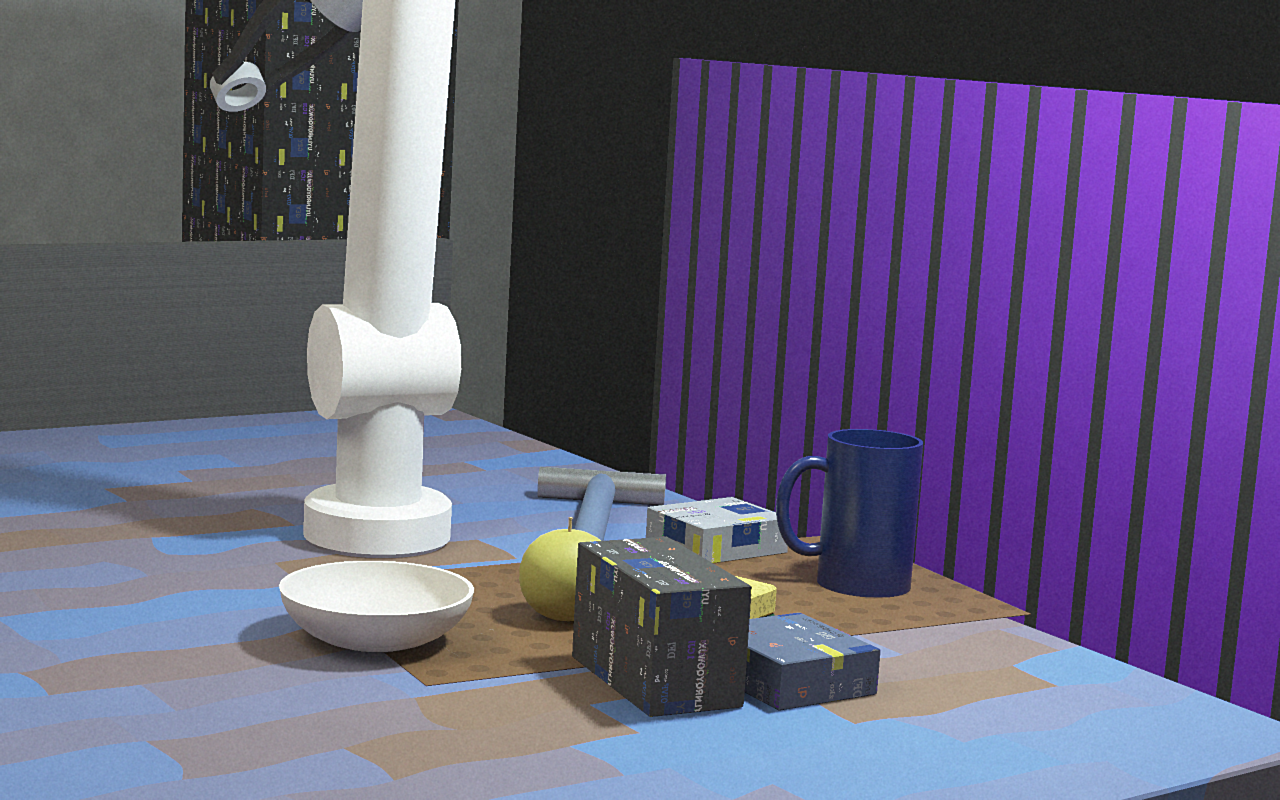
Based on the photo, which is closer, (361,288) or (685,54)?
(361,288)

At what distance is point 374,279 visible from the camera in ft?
4.899

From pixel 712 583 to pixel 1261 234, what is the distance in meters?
0.657

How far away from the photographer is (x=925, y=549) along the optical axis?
196.3cm

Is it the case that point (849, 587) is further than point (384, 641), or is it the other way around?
point (849, 587)

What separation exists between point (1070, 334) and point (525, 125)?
4.162m

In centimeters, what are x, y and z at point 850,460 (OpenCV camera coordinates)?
(15.6, 4.5, 147.4)

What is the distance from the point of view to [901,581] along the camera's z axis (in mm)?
1495

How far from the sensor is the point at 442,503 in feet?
5.100

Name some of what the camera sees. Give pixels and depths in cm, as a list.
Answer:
- hammer (600, 492): 166.0 cm
- box (661, 625): 119.2 cm

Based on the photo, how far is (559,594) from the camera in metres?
1.354

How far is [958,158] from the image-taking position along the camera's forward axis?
189.3 centimetres

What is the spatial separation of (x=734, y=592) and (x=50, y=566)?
539 mm

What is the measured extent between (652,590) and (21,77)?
3.753m

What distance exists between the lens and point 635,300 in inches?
221.40

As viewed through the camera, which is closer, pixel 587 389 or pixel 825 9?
pixel 825 9

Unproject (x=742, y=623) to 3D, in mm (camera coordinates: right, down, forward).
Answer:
(62, 136, 1216)

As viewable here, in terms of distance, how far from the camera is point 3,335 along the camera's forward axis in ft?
6.107
